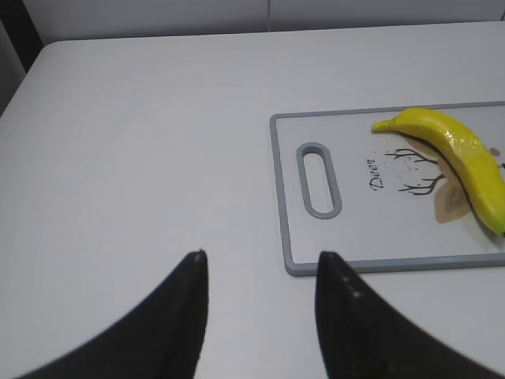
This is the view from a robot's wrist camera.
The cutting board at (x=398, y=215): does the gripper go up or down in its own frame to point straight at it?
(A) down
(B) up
A
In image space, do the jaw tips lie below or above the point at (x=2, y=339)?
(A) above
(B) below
A
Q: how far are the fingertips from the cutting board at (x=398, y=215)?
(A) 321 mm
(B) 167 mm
A
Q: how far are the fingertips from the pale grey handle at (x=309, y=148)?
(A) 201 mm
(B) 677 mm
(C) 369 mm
C
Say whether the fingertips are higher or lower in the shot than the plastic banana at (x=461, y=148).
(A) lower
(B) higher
A
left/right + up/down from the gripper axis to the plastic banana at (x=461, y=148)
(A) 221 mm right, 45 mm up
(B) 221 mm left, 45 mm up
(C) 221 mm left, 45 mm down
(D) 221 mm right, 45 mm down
D
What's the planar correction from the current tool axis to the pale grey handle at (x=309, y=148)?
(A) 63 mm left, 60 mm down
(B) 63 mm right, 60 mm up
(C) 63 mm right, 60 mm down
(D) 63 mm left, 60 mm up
C
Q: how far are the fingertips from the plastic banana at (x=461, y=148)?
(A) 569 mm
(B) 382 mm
B
